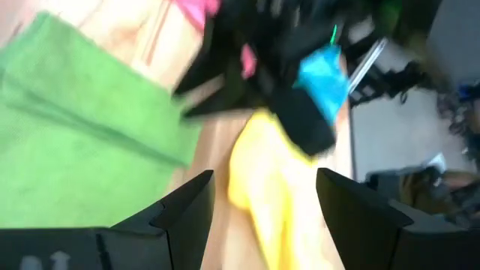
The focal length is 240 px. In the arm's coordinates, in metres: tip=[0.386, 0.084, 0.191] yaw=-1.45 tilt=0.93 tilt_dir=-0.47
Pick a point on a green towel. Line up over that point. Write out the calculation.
Green towel: pixel (97, 138)
Spot straight below the gripper: (140, 210)
Error right in the picture ≈ -0.055 m
Error up in the picture ≈ 0.068 m
Picture right, in the arm's axes = (cos(yaw), sin(yaw)) = (cos(-1.45), sin(-1.45)) = (0.121, -0.993)
Picture up, in the arm's axes = (-sin(yaw), cos(yaw)) = (0.993, 0.121)
Move = error right × picture right + error up × picture up = -0.055 × (0.121, -0.993) + 0.068 × (0.993, 0.121) = (0.061, 0.063) m
New position = tip + move = (0.386, 0.084) + (0.061, 0.063) = (0.447, 0.147) m
Length of the move = √(0.061² + 0.063²) = 0.088 m
Lined up before the move (within 0.02 m)? 0.088 ≥ 0.02, so no
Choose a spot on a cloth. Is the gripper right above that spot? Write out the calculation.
Cloth: pixel (272, 190)
Spot straight below the gripper: (140, 210)
Error right in the picture ≈ 0.186 m
Error up in the picture ≈ 0.039 m
Picture right, in the arm's axes = (cos(yaw), sin(yaw)) = (cos(-1.45), sin(-1.45)) = (0.121, -0.993)
Picture up, in the arm's axes = (-sin(yaw), cos(yaw)) = (0.993, 0.121)
Move = error right × picture right + error up × picture up = 0.186 × (0.121, -0.993) + 0.039 × (0.993, 0.121) = (0.061, -0.180) m
New position = tip + move = (0.386, 0.084) + (0.061, -0.180) = (0.447, -0.096) m
Length of the move = √(0.061² + (-0.180)²) = 0.190 m
Lined up (within 0.02 m)? 0.190 ≥ 0.02, so no
